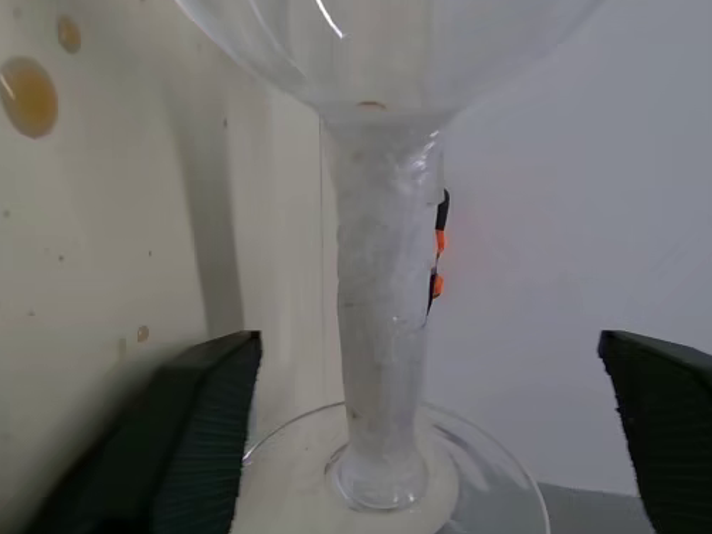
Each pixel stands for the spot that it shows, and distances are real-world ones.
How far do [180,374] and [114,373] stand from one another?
0.018 metres

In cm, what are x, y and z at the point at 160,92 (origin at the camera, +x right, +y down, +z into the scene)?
(-3.3, -2.9, 9.5)

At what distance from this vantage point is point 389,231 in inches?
3.59

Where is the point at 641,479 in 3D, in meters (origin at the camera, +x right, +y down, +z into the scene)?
(0.044, 0.033, 0.085)

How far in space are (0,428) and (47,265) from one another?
21mm

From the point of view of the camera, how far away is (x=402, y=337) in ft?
0.336

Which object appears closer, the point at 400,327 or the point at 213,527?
the point at 213,527

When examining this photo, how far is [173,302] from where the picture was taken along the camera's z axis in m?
0.102

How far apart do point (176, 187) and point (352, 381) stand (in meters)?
0.049

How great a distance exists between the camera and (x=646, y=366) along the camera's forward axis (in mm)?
86

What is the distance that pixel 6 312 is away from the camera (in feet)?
0.224

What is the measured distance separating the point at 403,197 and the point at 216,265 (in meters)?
0.048

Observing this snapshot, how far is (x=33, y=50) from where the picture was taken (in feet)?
0.234

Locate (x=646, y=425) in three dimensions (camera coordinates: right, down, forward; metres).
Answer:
(0.044, 0.024, 0.084)

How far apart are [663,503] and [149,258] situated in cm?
8.8

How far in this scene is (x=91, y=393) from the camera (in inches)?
3.21

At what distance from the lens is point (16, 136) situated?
6.9 centimetres

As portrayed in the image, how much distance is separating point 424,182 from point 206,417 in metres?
0.047

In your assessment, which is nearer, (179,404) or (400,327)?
(179,404)

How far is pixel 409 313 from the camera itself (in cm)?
10.0
